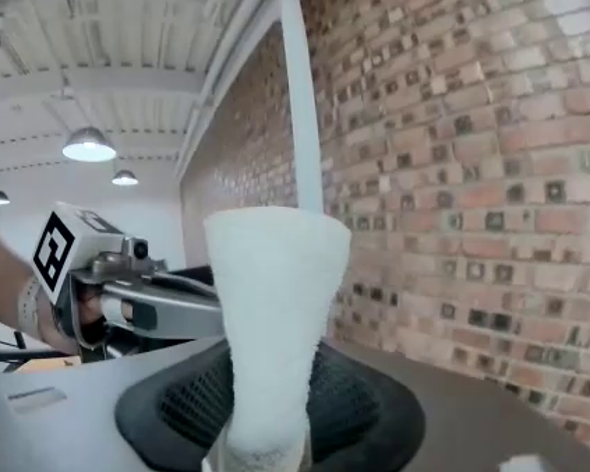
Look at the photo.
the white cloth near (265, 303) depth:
0.080 m
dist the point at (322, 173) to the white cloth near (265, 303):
0.865 m
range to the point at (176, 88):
1.770 m
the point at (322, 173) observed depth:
0.883 m
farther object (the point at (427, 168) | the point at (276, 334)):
the point at (427, 168)
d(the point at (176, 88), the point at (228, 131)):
0.916 m
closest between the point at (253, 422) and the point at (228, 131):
the point at (253, 422)
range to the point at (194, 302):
0.130 m
